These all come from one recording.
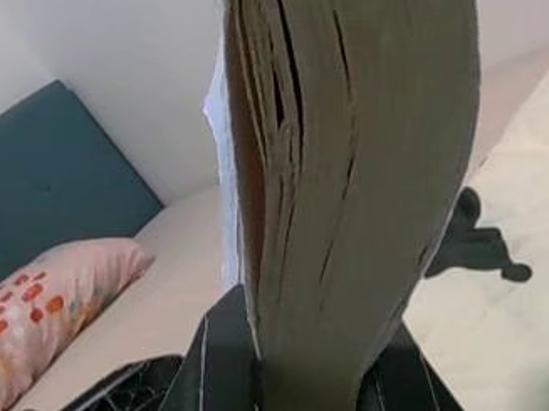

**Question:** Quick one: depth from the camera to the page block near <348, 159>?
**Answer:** Looks like 2.5 inches.

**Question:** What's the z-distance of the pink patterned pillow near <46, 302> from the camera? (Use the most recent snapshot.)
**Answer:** Its depth is about 50.4 inches.

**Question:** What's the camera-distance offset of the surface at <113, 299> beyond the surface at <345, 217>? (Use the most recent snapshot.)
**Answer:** Estimated 50.2 inches.

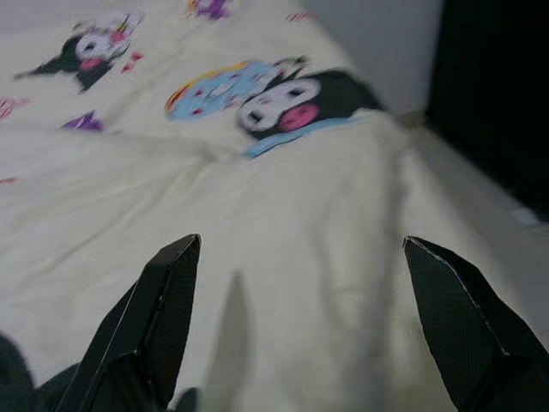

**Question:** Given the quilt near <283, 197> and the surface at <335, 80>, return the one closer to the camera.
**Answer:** The quilt near <283, 197> is closest.

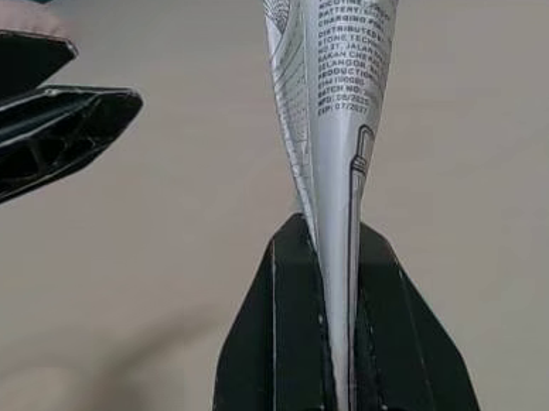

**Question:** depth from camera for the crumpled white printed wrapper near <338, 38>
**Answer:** About 3.9 inches.

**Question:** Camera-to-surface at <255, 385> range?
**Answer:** Somewhere near 2.7 inches.

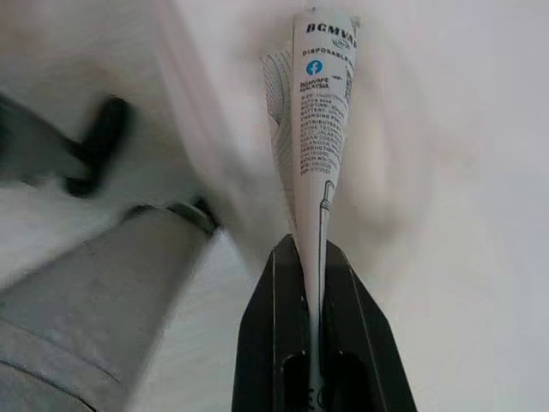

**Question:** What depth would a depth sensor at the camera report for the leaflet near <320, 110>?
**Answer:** Around 4.2 inches.

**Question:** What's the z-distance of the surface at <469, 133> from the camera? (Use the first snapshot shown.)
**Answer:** 2.5 inches.

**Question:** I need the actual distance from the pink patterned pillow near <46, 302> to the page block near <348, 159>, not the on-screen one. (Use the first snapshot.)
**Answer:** approx 51.5 inches

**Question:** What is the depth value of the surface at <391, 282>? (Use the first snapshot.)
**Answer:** 2.7 inches from the camera.

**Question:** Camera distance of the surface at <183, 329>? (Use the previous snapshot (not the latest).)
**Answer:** Approximately 15.7 inches.

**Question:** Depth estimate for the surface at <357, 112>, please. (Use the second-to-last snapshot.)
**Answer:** Maybe 3.6 inches.

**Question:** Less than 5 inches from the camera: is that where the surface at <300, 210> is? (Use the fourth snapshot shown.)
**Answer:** yes

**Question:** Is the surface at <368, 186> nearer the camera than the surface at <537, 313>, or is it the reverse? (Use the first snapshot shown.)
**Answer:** Closer: the surface at <368, 186>

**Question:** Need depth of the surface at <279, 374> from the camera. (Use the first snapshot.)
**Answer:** Its depth is about 2.9 inches.

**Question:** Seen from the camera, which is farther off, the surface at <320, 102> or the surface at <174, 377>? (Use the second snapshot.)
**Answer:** It's the surface at <320, 102>.

